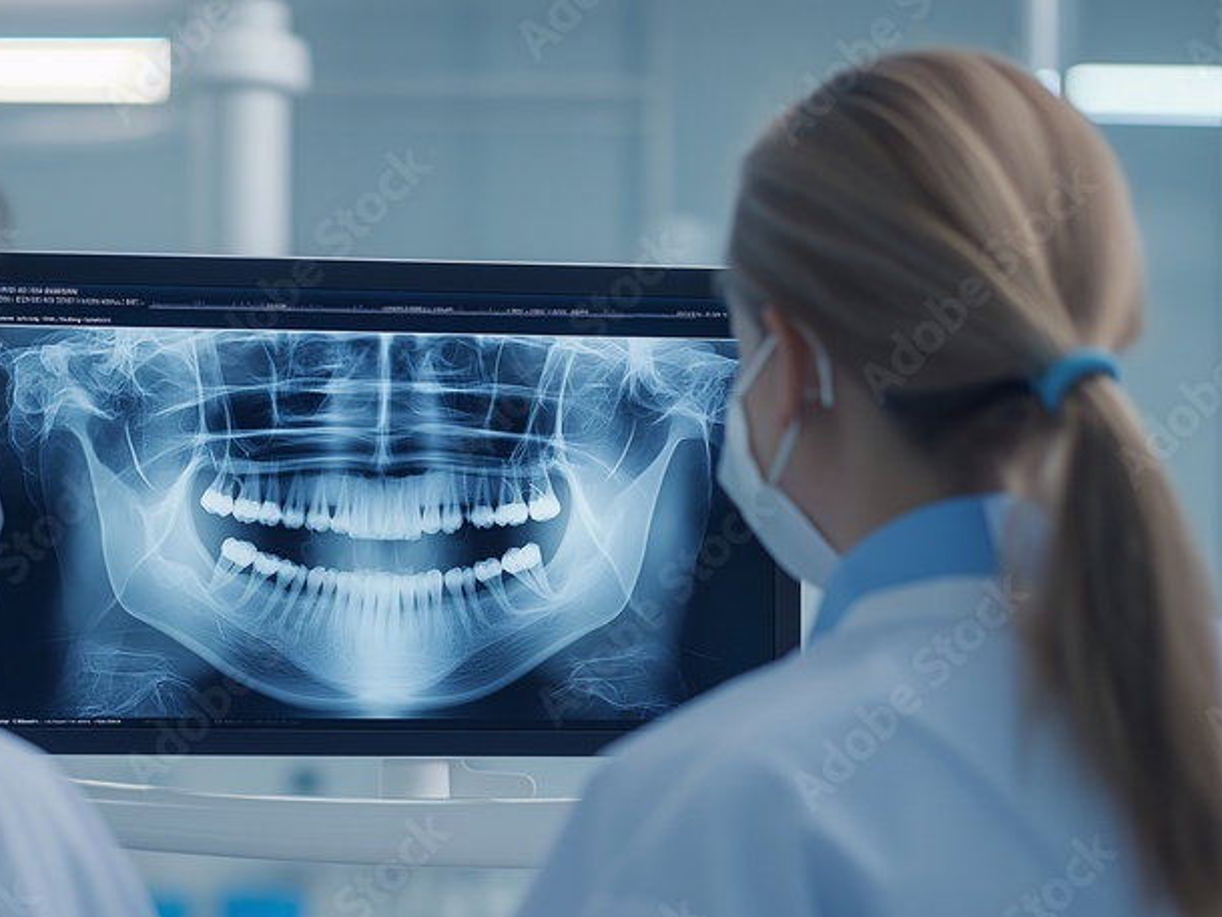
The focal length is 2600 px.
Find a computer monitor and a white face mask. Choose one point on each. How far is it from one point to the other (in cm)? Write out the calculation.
Computer monitor: pixel (354, 506), depth ~ 170.9 cm
White face mask: pixel (765, 488), depth ~ 127.2 cm
Offset in the image plane ~ 21.4 cm
Depth offset = 170.9 - 127.2 = 43.7 cm
Total distance = sqrt(offset in the image plane**2 + depth offset**2) = sqrt(21.4**2 + 43.7**2) = 48.7 cm
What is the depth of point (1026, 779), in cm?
110.5
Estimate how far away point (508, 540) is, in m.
1.726
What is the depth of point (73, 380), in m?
1.696
